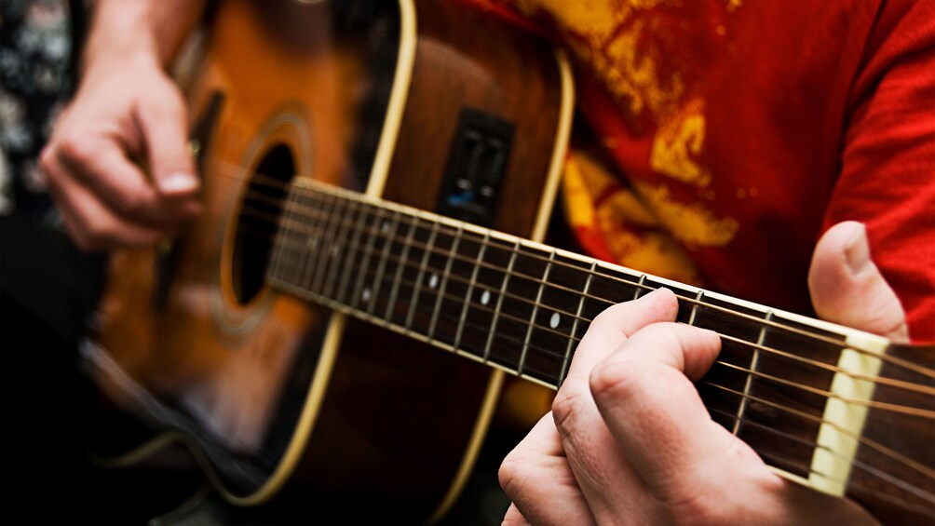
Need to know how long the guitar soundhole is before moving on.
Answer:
~9.7 cm
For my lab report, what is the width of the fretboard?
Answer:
~5.3 cm
